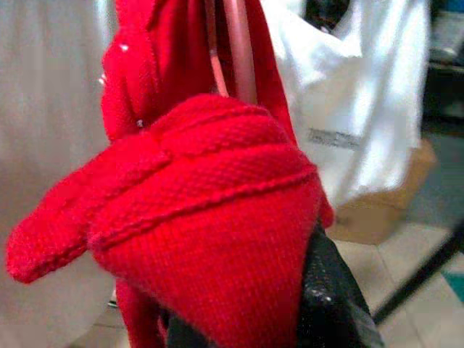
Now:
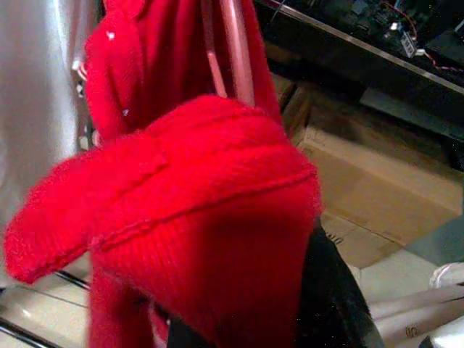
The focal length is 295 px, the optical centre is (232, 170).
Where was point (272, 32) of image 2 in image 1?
hidden
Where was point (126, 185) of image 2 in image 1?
on the gripper
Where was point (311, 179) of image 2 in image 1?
on the gripper
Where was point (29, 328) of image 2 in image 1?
out of view
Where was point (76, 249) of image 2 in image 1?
on the gripper
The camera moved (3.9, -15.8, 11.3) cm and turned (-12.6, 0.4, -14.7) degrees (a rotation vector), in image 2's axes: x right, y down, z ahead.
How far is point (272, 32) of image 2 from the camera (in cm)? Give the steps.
Same point in image 1: hidden, so can't triangulate
Estimated depth: about 49.1 cm
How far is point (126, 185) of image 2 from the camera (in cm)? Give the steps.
Same point in image 1: it moves with the camera, so can't triangulate
Estimated depth: about 5.3 cm
